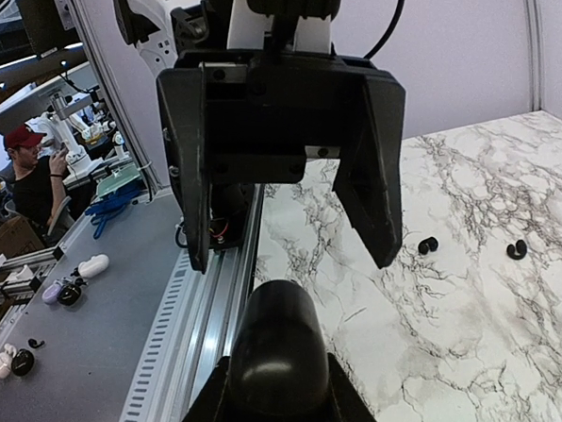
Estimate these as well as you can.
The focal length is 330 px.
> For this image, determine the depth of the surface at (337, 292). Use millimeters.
369 mm
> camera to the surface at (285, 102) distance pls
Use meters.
0.140 m
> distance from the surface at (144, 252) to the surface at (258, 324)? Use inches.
21.7 in
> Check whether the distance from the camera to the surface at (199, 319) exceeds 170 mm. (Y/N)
Y
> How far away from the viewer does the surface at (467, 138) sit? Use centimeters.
58.2 cm
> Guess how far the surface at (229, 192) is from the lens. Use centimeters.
54.2 cm
